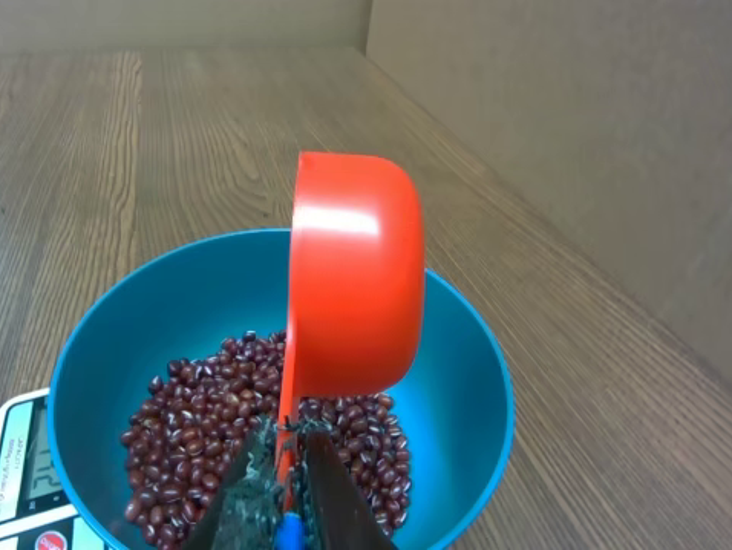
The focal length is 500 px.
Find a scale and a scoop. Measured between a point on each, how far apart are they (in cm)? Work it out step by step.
Scale: at (23, 513), depth ≈ 22.1 cm
Scoop: at (357, 227), depth ≈ 10.3 cm
Gap across the image ≈ 18.0 cm
Depth gap = 22.1 - 10.3 = 11.8 cm
Total distance = √(gap across the image² + depth gap²) = √(18.0² + 11.8²) = 21.5 cm
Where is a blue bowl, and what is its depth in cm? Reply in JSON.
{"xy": [201, 296], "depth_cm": 25.0}
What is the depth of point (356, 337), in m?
0.103
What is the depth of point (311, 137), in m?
0.591
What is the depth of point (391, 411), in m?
0.240
